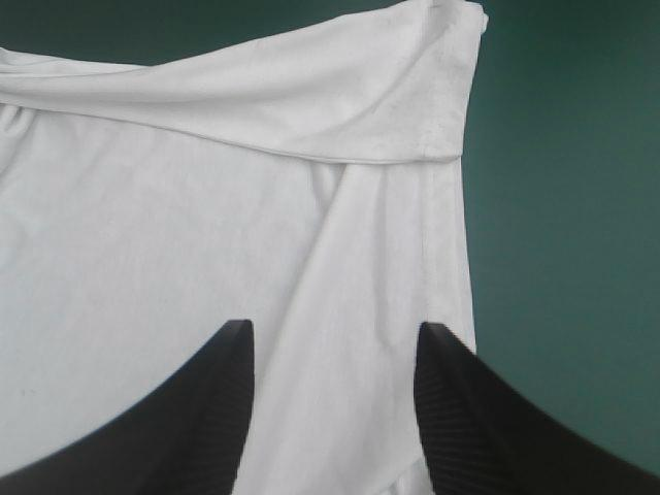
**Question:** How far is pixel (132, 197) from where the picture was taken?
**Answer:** 36.0cm

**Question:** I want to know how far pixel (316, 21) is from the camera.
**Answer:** 36.9cm

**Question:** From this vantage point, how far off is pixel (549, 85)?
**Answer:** 34.1cm

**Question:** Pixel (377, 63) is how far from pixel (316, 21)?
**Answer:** 5.7cm

